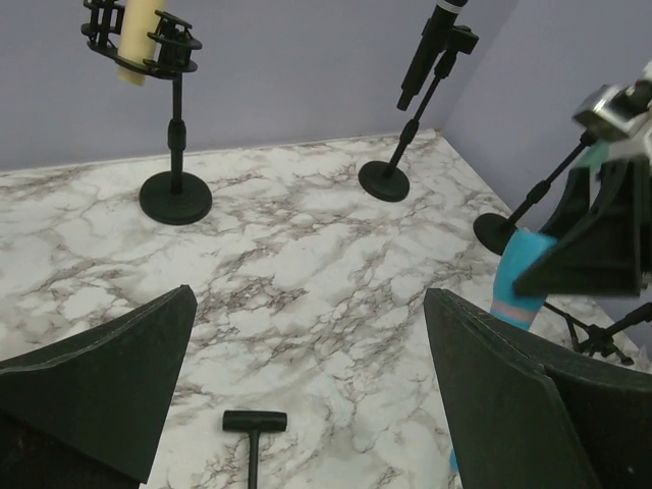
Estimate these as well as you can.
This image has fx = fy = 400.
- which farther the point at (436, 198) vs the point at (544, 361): point at (436, 198)
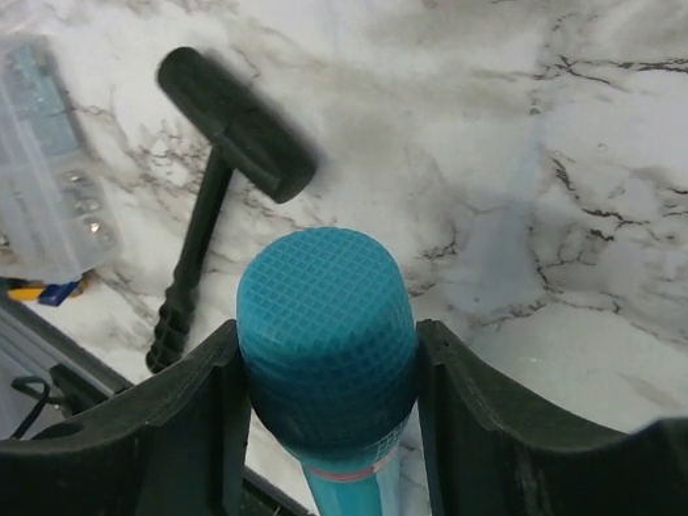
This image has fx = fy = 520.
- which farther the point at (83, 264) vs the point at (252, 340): point at (83, 264)
